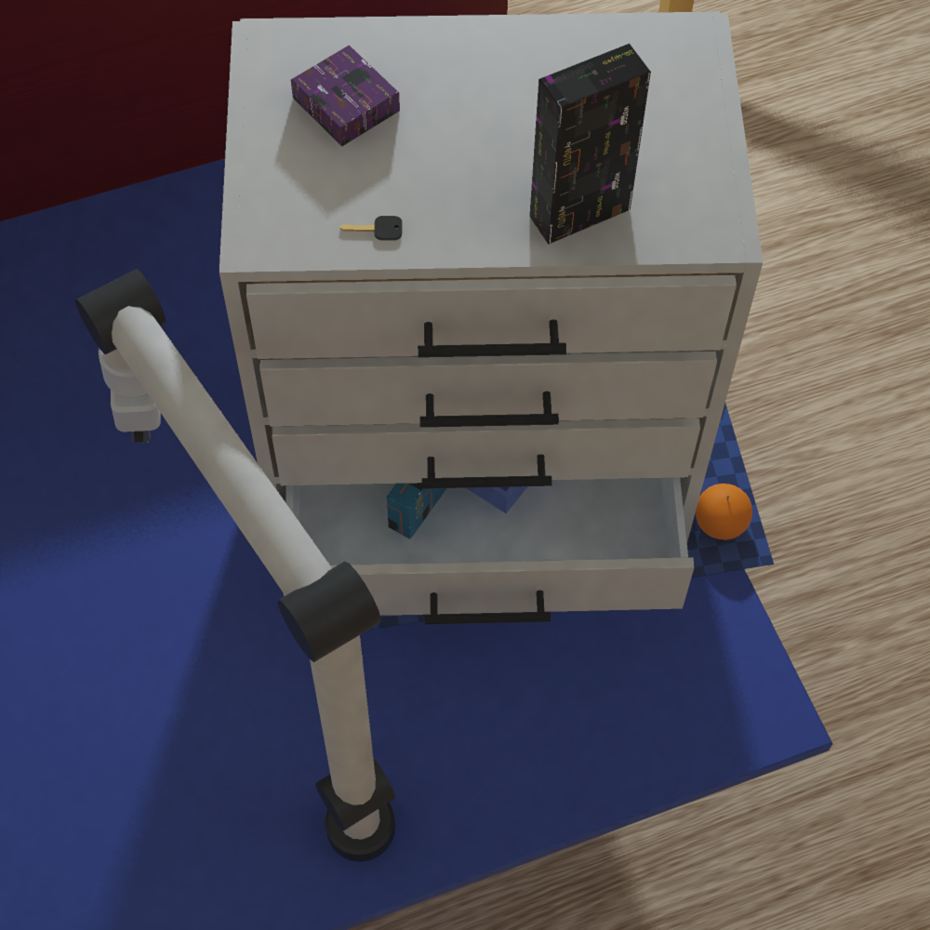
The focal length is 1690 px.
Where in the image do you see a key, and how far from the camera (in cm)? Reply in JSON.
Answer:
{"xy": [380, 228], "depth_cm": 151.9}

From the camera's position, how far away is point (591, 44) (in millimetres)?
1635

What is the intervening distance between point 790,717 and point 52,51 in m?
1.213

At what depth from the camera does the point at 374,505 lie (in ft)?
6.386

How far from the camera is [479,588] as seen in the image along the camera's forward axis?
5.987 feet

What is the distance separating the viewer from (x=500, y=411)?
169.6 centimetres

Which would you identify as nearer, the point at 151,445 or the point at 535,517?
the point at 535,517

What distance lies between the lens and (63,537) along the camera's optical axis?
2.085 m

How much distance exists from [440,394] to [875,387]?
151.5 cm

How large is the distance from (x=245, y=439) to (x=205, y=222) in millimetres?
354

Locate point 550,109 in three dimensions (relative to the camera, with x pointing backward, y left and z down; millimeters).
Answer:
(-1377, -69, -290)

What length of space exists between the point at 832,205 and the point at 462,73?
1.714 meters

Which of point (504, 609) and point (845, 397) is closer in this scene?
point (504, 609)

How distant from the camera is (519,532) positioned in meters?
1.931

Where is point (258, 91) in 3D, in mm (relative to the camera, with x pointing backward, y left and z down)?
(-1602, 196, -354)

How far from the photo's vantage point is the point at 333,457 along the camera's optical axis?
1766mm

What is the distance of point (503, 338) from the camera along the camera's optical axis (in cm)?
158.0

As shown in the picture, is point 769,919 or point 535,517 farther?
point 769,919
